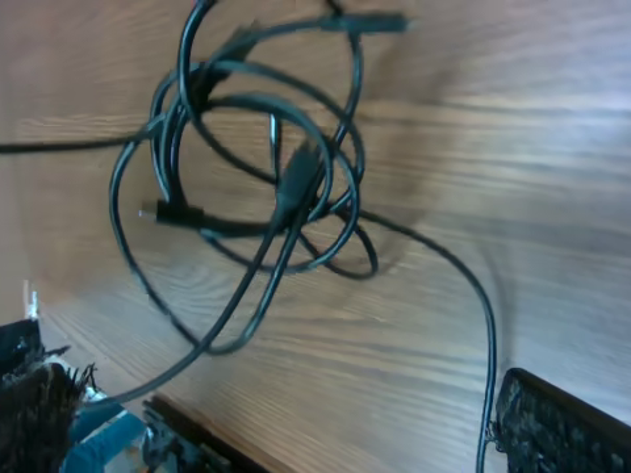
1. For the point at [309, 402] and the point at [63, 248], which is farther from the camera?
The point at [63, 248]
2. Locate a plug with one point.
[381, 21]
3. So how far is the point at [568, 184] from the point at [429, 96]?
3.8 in
